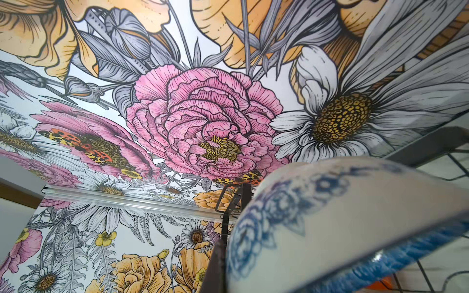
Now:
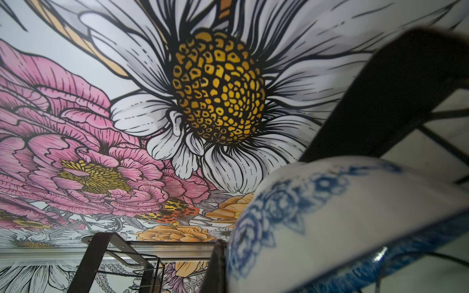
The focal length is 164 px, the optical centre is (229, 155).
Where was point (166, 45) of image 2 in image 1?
[335, 95]
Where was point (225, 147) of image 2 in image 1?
[320, 144]
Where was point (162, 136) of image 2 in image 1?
[290, 132]
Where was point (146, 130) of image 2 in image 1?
[284, 128]
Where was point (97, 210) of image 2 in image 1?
[192, 171]
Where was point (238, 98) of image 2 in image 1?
[350, 121]
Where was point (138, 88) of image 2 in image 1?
[302, 109]
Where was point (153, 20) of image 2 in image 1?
[338, 86]
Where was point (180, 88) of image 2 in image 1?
[324, 112]
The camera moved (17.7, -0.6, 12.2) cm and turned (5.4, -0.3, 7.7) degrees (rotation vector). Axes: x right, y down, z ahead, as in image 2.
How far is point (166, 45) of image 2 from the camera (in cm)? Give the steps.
Match in image 1: (335, 95)
Lens distortion: small, but non-square pixels can throw off triangulation
Estimated depth ≈ 10.9 cm
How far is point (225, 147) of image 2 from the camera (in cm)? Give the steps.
Match in image 1: (320, 144)
Lens distortion: small
Without the rotation = (320, 144) rotated by (-5.4, 0.3, -7.7) degrees = (319, 147)
Parallax in x = 319 - 225 = 94 px
Pixels from centre = 319 - 229 = 90 px
Depth = (focal length · move right - pixels from centre · move ahead) / parallax = (164 · 17.7 - 90 · 12.2) / 94 = (2902.8 - 1098) / 94 = 1804.8 / 94 = 19.2 cm
